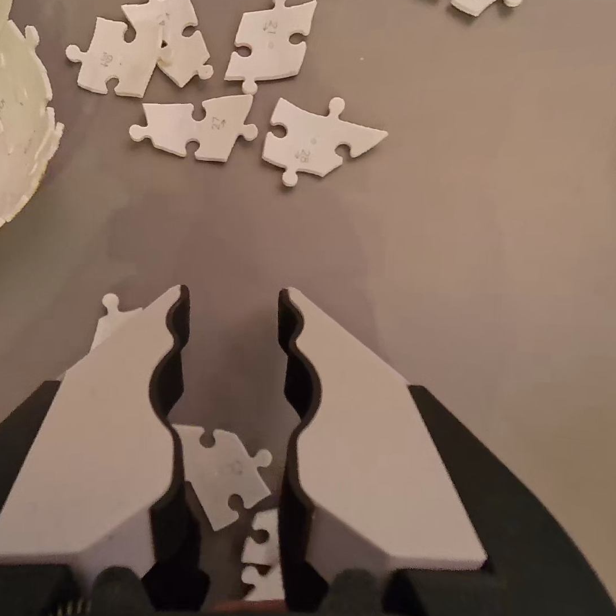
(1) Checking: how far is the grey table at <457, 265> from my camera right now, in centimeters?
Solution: Close to 17.3 centimeters.
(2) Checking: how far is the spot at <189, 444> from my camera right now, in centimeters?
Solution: Close to 15.3 centimeters.
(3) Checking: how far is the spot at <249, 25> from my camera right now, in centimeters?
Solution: Close to 17.7 centimeters.
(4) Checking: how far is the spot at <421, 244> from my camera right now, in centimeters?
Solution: Close to 17.3 centimeters.
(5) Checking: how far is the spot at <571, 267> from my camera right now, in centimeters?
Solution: Close to 17.7 centimeters.
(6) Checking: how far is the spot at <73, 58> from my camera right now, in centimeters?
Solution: Close to 16.7 centimeters.
